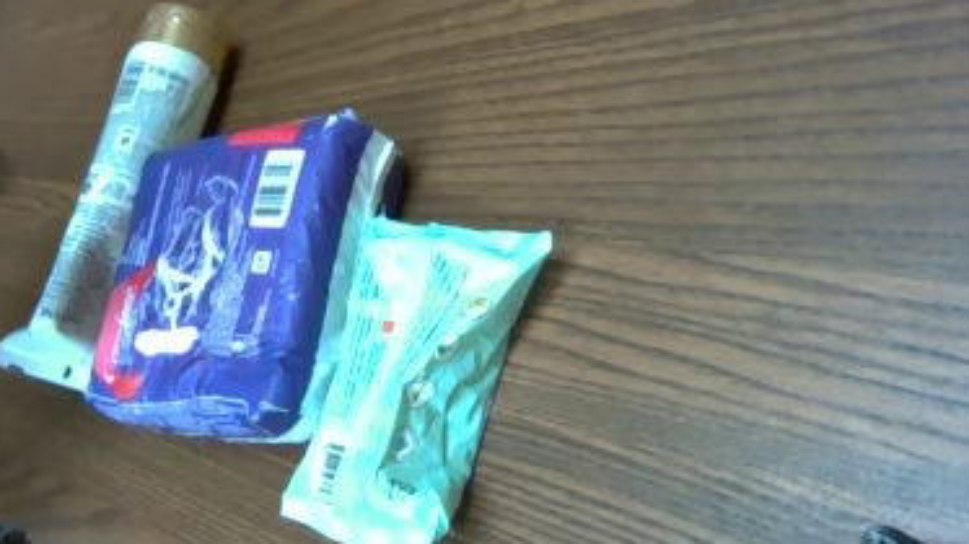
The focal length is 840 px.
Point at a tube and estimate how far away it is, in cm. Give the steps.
Pixel: (172, 63)
Endpoints: (37, 376), (202, 11)
Apparent size = √((202 - 37)² + (376 - 11)²) = 401 px
Real size ≈ 19.8 cm
Depth = focal length × real size / apparent size = 840 × 19.8 / 401 = 41.5 cm
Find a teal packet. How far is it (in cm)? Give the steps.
Pixel: (441, 278)
Endpoints: (341, 352), (487, 403)
Apparent size = √((487 - 341)² + (403 - 352)²) = 155 px
Real size ≈ 5.8 cm
Depth = focal length × real size / apparent size = 840 × 5.8 / 155 = 31.4 cm
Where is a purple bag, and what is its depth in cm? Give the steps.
Pixel: (257, 200)
Endpoints: (207, 435), (286, 124)
Apparent size = √((286 - 207)² + (435 - 124)²) = 321 px
Real size ≈ 12.8 cm
Depth = focal length × real size / apparent size = 840 × 12.8 / 321 = 33.5 cm
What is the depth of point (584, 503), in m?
0.285
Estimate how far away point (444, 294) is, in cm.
30.8
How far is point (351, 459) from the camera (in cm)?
30.3
